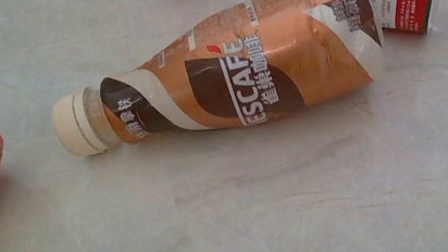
please estimate depth for the crushed brown coffee bottle at (257, 69)
In centimeters, please. Round it. Spell it out.
=> nineteen centimetres
Estimate the crushed brown coffee bottle at (257, 69)'s real width, not how big it looks in the image. In centimeters, please. Round it. Spell it out.
=> five centimetres
The length of the crushed brown coffee bottle at (257, 69) is what, in centimeters? Round it. Spell it out.
=> sixteen centimetres
